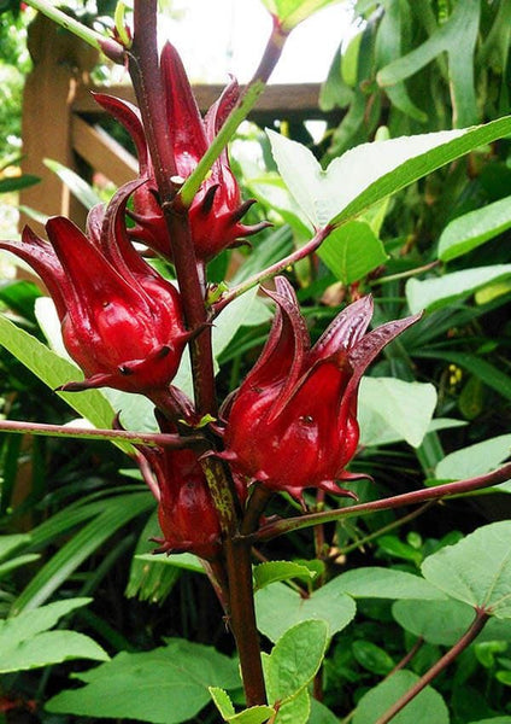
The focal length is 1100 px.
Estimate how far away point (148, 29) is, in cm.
26.2
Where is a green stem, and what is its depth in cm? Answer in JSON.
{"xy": [236, 115], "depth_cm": 24.5}
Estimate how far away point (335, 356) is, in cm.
27.2
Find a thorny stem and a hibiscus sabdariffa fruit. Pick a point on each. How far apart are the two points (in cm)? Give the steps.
Thorny stem: pixel (272, 269), depth ≈ 28.5 cm
Hibiscus sabdariffa fruit: pixel (303, 398), depth ≈ 27.3 cm
Offset in the image plane ≈ 3.4 cm
Depth offset = 28.5 − 27.3 = 1.2 cm
Straight-line distance = √(offset in the image plane² + depth offset²) = √(3.4² + 1.2²) = 3.6 cm
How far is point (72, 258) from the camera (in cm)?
26.8
